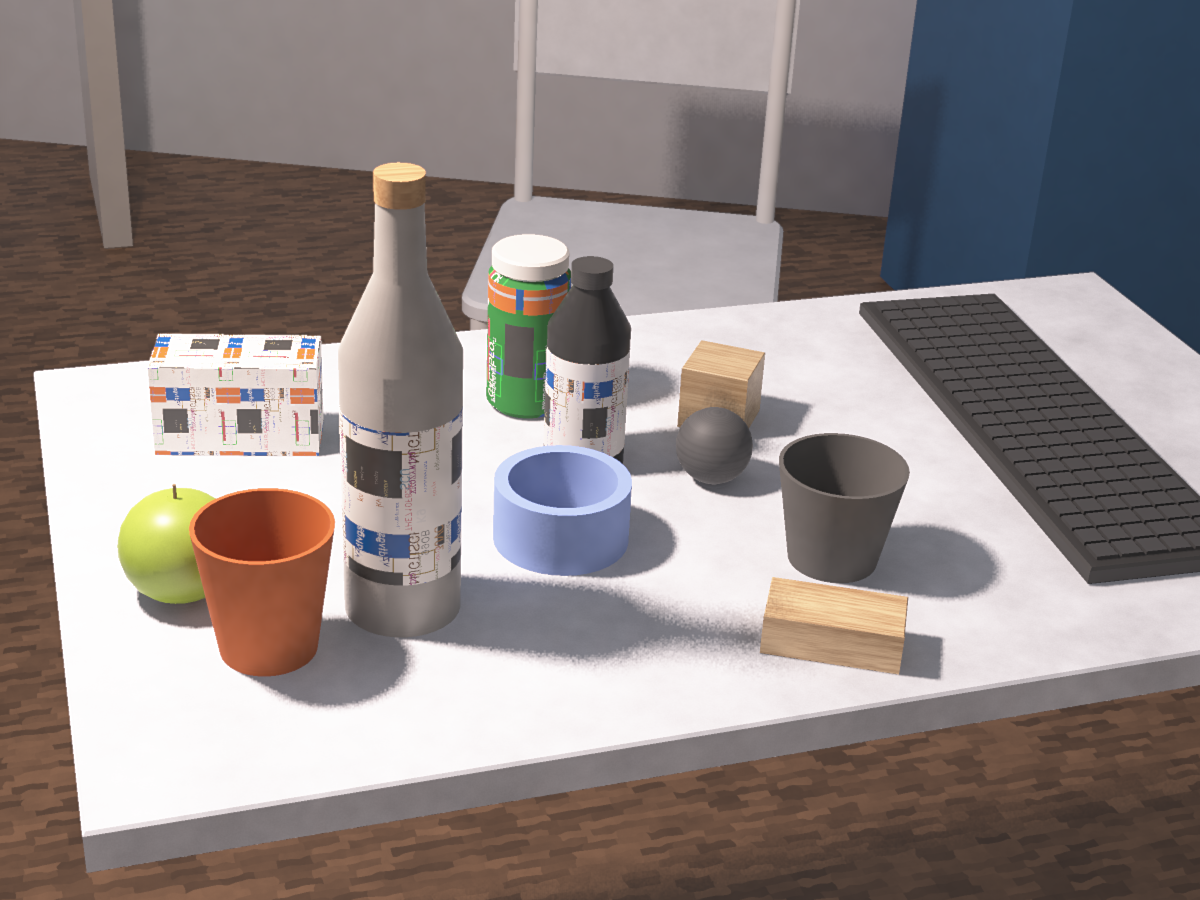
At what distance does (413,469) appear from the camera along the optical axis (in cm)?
112.0

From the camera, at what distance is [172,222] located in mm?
3906

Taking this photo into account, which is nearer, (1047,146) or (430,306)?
(430,306)

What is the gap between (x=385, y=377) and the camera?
1.088 meters

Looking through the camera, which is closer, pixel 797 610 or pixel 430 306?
pixel 430 306

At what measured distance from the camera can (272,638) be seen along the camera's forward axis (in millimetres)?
1119

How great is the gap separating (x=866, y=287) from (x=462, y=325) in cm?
85.1

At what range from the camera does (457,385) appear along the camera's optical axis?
1.117 m

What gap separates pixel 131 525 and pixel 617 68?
1.752 metres

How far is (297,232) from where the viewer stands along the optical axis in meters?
3.891

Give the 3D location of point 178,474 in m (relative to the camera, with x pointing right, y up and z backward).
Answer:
(-0.307, -0.018, -1.342)

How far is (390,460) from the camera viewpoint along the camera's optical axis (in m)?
1.115

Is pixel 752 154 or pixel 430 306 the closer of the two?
pixel 430 306

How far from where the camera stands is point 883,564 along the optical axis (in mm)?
1282

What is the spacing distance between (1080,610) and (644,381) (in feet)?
1.382

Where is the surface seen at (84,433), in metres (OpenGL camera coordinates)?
(-0.388, 0.012, -1.388)

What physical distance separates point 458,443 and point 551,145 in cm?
306.9
